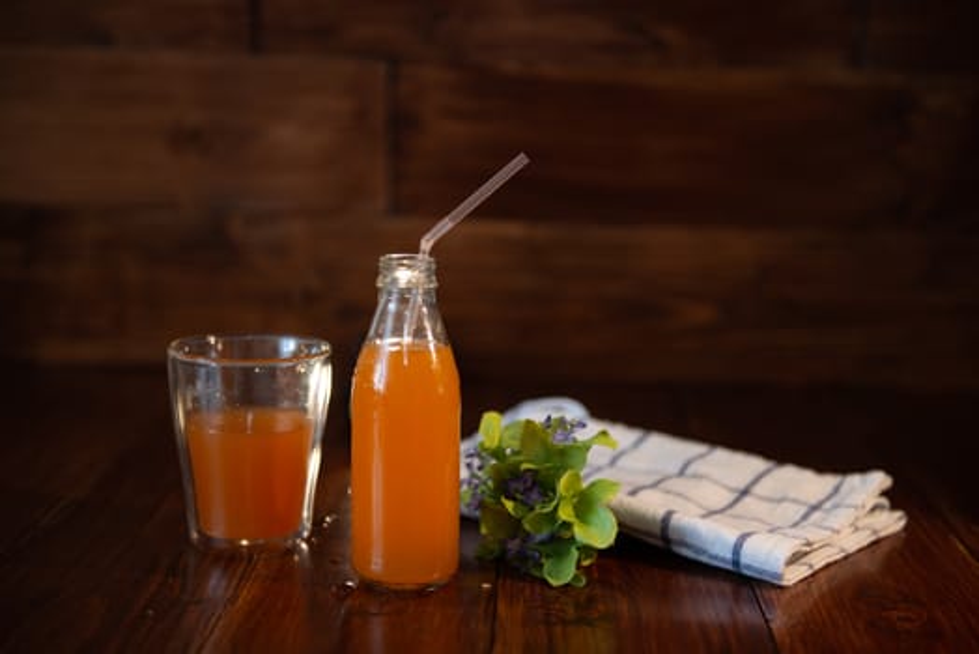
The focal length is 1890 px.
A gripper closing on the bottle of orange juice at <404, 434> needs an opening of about 5.2 cm.
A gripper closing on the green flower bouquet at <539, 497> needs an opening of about 8.0 cm.
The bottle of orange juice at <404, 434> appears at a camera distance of 93.2 cm.
